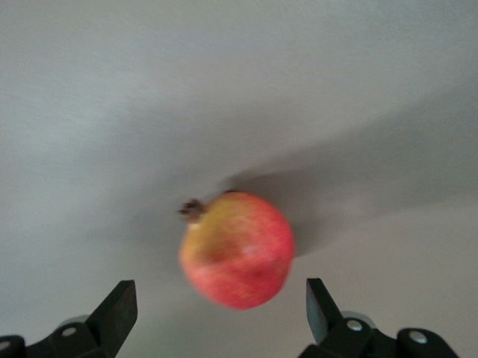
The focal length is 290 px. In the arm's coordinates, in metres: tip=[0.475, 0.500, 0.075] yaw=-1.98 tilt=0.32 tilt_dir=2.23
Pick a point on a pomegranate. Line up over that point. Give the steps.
Pomegranate: at (237, 250)
Spot straight below the gripper: (222, 282)
Gap right in the picture ≈ 0.008 m
Gap up in the picture ≈ 0.017 m
Picture right, in the arm's axes = (cos(yaw), sin(yaw)) = (cos(-1.98), sin(-1.98)) = (-0.398, -0.917)
Picture up, in the arm's axes = (-sin(yaw), cos(yaw)) = (0.917, -0.398)
Move = gap right × picture right + gap up × picture up = 0.008 × (-0.398, -0.917) + 0.017 × (0.917, -0.398) = (0.012, -0.014) m
Target = tip + move = (0.475, 0.500) + (0.012, -0.014) = (0.487, 0.486) m
Length of the move = √(0.012² + (-0.014)²) = 0.018 m
Lined up already (within 0.02 m)? 0.018 < 0.02, so yes
